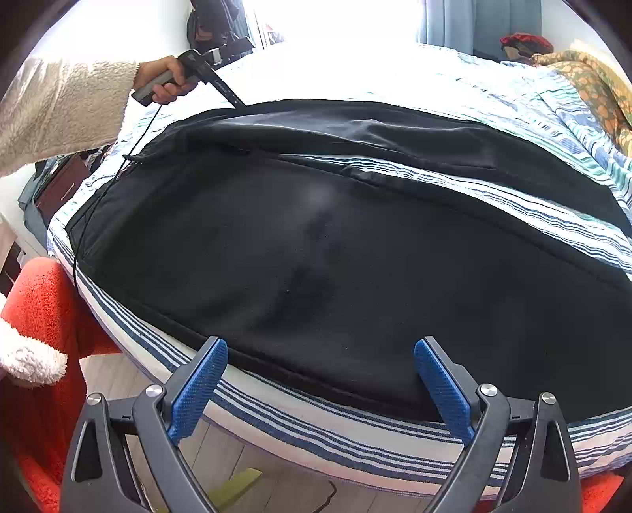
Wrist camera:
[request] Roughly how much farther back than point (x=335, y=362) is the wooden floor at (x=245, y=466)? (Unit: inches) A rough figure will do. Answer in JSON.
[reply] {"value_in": 13}
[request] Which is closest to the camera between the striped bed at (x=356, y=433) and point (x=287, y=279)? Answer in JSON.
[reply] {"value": "striped bed at (x=356, y=433)"}
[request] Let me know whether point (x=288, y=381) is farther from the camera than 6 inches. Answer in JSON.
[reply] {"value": false}
